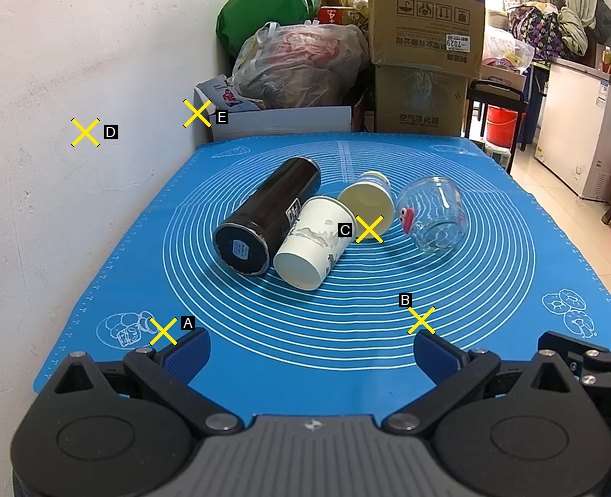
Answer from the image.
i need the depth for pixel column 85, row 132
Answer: 13.1 in
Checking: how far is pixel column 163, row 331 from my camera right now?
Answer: 10.8 in
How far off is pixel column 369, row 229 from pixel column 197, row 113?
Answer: 23.0 in
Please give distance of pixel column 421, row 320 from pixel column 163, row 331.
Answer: 9.7 in
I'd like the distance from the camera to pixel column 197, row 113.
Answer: 27.5 in
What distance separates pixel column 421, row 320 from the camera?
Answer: 10.4 in
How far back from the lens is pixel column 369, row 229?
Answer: 14.1 in
